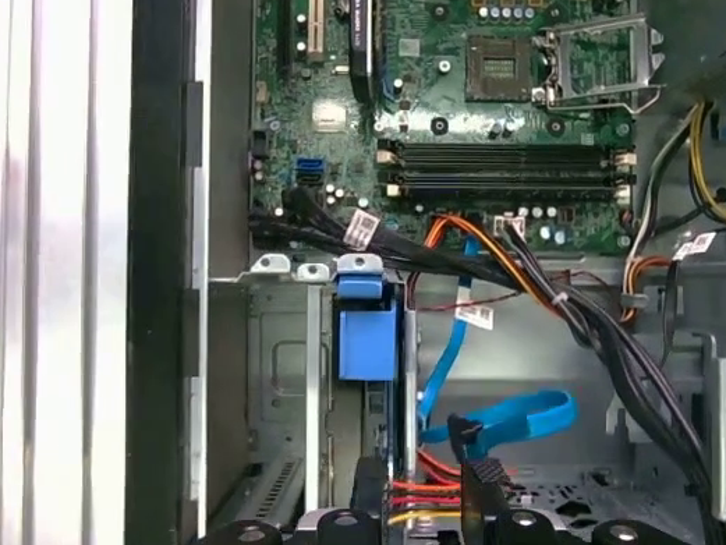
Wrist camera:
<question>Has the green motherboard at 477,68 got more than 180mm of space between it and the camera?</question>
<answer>Yes.</answer>
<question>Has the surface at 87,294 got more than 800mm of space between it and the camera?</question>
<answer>No.</answer>
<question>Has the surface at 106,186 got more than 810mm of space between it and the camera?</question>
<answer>No.</answer>
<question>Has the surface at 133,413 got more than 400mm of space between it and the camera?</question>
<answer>No.</answer>
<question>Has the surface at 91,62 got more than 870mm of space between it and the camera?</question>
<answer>No.</answer>
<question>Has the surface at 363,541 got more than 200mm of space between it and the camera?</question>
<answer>No.</answer>
